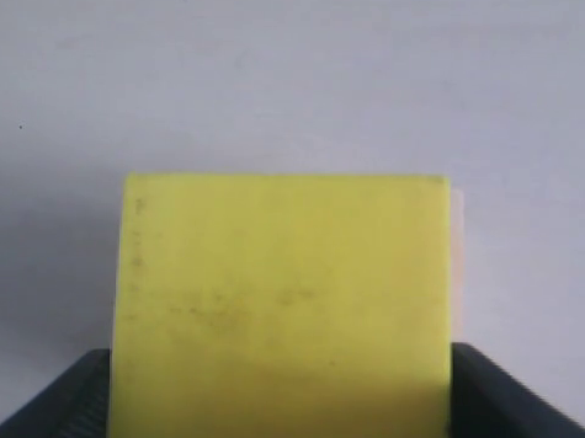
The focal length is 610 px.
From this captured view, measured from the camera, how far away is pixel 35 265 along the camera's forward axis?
0.260 m

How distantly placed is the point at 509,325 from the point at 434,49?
4.36 inches

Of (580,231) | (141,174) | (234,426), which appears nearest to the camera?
(234,426)

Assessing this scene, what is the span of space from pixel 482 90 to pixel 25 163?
0.195 m

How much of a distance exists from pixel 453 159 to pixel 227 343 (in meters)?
0.162

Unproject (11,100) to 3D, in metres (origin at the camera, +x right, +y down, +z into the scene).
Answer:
(-0.126, -0.053, 0.270)

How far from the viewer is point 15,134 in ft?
0.879

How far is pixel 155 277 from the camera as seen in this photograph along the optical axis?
10.5 cm

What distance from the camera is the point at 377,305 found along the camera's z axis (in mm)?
101

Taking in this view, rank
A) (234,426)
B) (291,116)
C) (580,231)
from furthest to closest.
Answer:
1. (291,116)
2. (580,231)
3. (234,426)

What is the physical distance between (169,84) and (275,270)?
0.178 m

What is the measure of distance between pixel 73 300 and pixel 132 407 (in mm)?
167

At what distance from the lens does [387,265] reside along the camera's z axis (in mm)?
102

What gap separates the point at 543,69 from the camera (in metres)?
0.238

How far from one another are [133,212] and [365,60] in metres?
0.166

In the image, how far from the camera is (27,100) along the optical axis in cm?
26.9

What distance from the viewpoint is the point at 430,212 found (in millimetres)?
103

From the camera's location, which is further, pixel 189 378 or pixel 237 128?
pixel 237 128

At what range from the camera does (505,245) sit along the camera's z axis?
0.762 ft

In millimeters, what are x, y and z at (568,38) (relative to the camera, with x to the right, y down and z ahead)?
(105, -69, 238)

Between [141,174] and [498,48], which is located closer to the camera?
[141,174]

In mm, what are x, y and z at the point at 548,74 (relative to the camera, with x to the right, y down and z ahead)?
(98, -55, 238)
